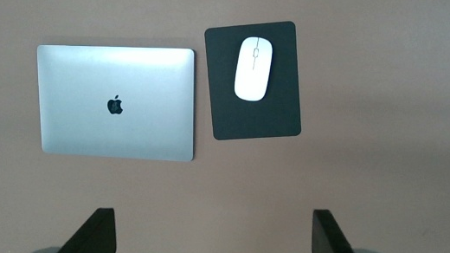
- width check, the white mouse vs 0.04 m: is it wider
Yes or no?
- Yes.
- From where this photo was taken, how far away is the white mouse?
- 0.588 m.
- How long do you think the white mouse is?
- 0.113 m.
